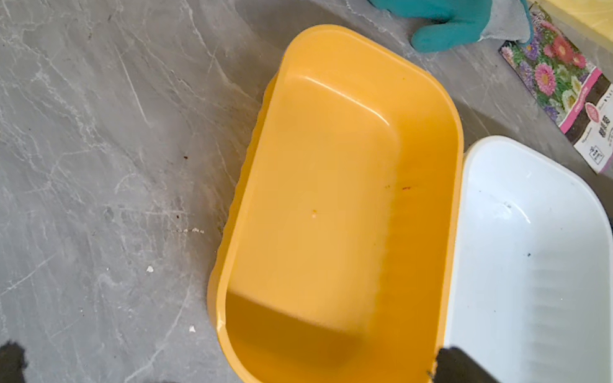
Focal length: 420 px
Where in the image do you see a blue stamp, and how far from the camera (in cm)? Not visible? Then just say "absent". absent
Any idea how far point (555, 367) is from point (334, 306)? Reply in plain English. My estimate is 20.7 cm.
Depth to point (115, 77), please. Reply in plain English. Looks like 29.2 cm.
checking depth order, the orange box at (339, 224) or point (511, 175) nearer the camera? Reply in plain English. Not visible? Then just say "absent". Should be the orange box at (339, 224).
